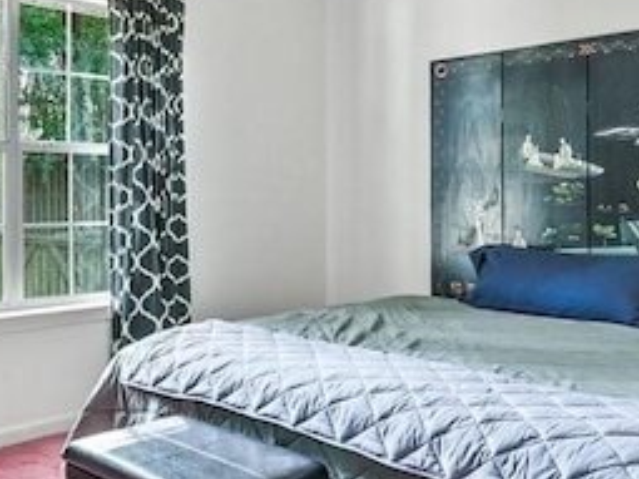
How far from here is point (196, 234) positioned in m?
4.29

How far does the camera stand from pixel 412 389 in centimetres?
235

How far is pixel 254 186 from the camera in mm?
4614

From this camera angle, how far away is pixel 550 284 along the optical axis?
3.89 m

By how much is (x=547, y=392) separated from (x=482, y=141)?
86.2 inches

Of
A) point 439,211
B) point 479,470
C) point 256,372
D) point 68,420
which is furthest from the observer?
point 439,211

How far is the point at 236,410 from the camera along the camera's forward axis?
2.51 m

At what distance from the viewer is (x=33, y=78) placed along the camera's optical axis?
3.58 metres

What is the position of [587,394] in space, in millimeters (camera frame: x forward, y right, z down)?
(2422, 688, 398)

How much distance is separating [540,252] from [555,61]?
910mm

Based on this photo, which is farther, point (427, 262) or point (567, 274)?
point (427, 262)

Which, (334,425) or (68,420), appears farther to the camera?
(68,420)

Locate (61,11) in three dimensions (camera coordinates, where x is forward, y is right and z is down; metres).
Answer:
(3.66, -1.22, -1.08)

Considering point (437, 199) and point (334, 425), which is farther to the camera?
point (437, 199)

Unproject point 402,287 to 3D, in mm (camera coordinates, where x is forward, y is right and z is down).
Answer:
(4798, 432, 248)

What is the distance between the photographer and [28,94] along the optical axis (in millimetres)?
3566

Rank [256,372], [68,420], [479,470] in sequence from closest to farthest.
[479,470] < [256,372] < [68,420]

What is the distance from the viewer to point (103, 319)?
3890 millimetres

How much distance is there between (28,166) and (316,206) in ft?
6.40

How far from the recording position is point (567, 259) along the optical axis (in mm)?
3942

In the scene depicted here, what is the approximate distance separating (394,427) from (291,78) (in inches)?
117

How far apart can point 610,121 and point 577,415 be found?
83.9 inches

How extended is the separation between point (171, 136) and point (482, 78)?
162 cm
